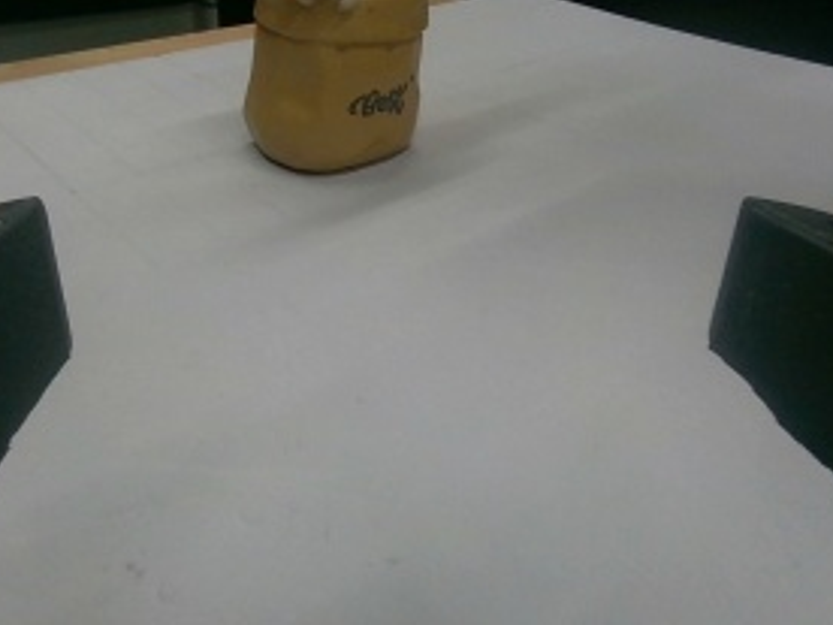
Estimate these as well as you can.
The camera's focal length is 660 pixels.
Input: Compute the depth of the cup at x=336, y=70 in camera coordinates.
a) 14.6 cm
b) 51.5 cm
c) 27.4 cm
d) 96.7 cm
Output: c
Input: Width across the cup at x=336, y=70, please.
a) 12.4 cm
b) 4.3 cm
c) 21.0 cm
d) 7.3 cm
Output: d
